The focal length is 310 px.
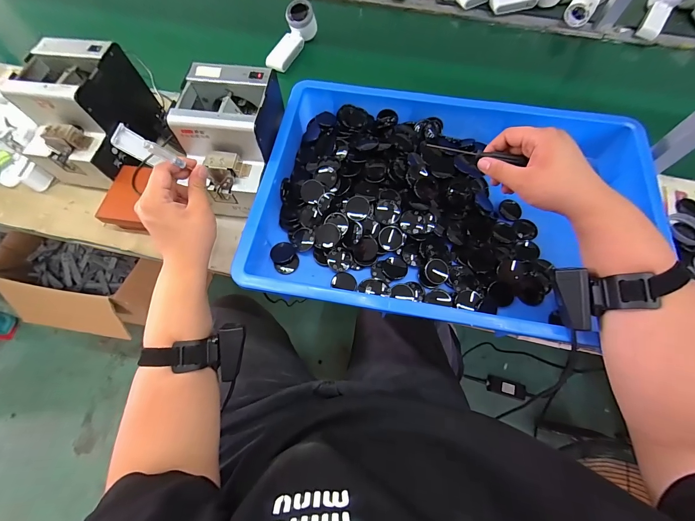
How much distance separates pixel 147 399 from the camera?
1.142 ft

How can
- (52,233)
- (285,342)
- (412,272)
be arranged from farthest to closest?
(285,342) → (52,233) → (412,272)

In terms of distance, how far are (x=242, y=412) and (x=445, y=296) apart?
36.4 centimetres

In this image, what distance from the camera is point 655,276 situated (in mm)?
308

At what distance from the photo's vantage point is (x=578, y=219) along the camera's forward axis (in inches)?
13.35

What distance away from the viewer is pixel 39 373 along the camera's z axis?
1.085 meters

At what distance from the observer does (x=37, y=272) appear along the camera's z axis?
89.9 cm

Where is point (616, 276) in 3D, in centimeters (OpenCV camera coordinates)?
(28.2, 1.6, 32.8)

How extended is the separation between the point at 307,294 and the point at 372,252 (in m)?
0.135

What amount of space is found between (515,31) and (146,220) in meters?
0.959

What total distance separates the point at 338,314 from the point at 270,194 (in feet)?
2.443

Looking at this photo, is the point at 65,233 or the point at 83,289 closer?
the point at 65,233

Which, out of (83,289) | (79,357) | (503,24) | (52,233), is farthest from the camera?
(79,357)

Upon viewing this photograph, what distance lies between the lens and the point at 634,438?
1.111 ft

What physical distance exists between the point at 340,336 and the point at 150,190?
2.812 feet

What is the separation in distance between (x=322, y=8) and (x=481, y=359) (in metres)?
1.229

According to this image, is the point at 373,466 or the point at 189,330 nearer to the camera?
the point at 373,466

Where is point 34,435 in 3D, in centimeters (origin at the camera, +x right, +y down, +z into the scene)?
(-102.0, 56.9, 101.9)

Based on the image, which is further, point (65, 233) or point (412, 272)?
point (65, 233)

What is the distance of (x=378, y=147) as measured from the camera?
51.1cm

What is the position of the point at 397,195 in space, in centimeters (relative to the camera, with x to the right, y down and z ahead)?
(7.7, -10.0, 48.3)

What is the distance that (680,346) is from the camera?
0.277 m

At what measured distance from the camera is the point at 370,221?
1.568ft
